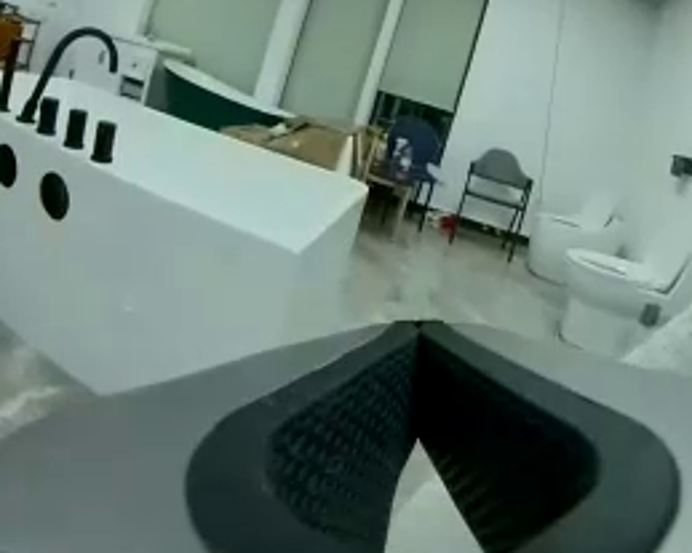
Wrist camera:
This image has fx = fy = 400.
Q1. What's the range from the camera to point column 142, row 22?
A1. around 3.53m

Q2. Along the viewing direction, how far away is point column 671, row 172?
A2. around 2.11m

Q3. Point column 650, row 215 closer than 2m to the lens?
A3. no

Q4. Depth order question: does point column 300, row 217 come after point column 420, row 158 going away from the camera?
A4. no

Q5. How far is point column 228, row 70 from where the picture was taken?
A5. around 3.61m

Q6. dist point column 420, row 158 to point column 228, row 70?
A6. around 2.14m

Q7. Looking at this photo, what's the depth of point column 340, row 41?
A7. around 3.32m

